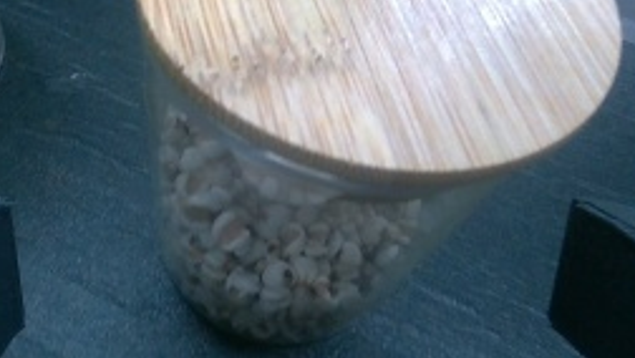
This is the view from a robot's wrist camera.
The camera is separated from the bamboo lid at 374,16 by 7.3 centimetres.
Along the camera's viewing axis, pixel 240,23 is 6.7 centimetres out.
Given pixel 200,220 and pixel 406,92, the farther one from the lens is pixel 200,220.
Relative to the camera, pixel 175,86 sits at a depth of 6.5 centimetres.
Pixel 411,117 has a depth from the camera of 6.5 centimetres.
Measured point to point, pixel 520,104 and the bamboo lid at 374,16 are 2.1 centimetres apart.
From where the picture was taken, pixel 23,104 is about 14.5 centimetres away.
